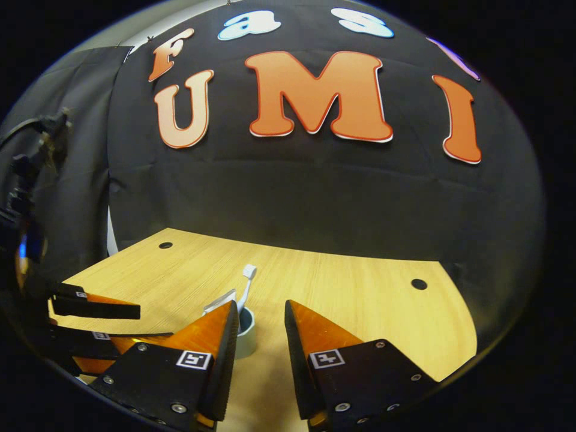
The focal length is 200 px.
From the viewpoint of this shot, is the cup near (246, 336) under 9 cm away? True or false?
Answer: False
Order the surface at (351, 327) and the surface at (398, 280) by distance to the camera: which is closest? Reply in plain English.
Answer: The surface at (351, 327) is the nearer one.
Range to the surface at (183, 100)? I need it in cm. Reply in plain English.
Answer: 46.9 cm from the camera.
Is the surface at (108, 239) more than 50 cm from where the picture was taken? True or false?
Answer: True
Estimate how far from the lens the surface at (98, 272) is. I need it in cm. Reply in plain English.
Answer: Looks like 34.8 cm.
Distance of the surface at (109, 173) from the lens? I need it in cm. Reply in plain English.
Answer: Depth: 60.6 cm.
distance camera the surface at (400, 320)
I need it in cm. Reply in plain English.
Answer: I'd estimate 29.4 cm.
